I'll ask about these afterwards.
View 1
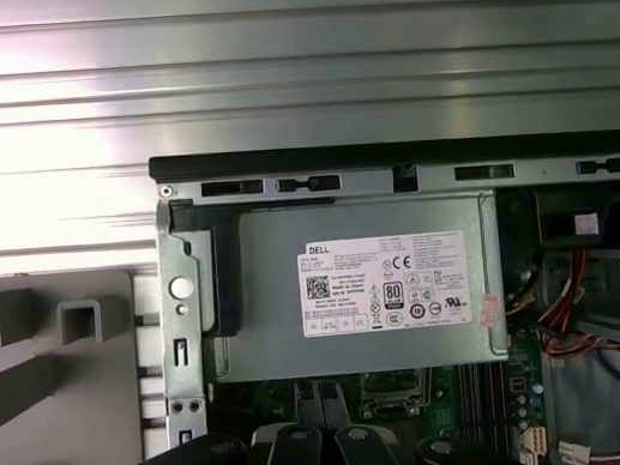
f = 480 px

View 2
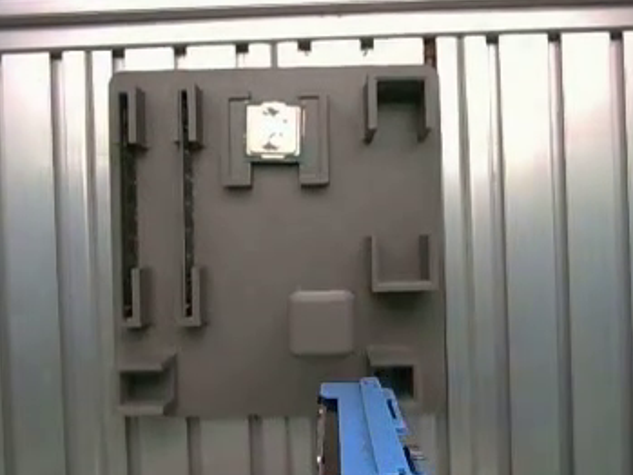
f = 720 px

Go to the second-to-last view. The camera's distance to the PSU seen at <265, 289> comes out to 21.4 centimetres.
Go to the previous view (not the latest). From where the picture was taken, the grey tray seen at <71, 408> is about 35.3 centimetres away.
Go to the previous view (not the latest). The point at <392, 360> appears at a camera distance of 21.8 centimetres.
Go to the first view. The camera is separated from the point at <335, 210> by 21.7 centimetres.
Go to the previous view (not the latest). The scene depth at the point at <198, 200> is 20.4 centimetres.
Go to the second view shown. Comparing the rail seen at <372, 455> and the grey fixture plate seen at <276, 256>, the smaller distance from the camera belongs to the rail.
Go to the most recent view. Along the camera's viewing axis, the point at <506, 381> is 45.5 centimetres out.
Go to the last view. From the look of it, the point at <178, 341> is 44.9 centimetres from the camera.
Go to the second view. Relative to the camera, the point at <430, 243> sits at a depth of 42.4 centimetres.
